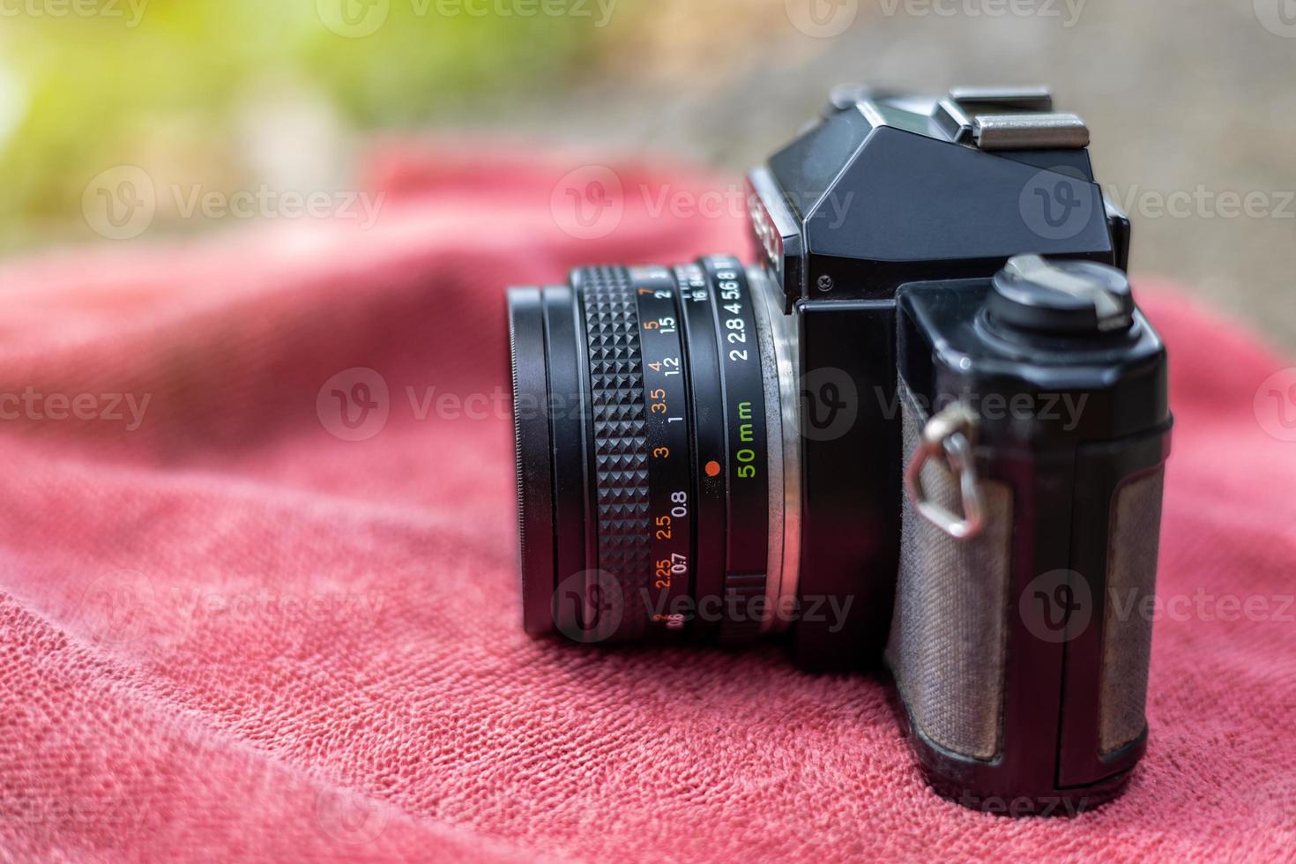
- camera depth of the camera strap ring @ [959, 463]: 0.281 m
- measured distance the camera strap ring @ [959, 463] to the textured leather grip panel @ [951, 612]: 0.028 m
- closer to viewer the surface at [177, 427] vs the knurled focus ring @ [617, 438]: the knurled focus ring @ [617, 438]
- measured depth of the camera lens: 0.318 m
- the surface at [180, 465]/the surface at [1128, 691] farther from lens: the surface at [180, 465]
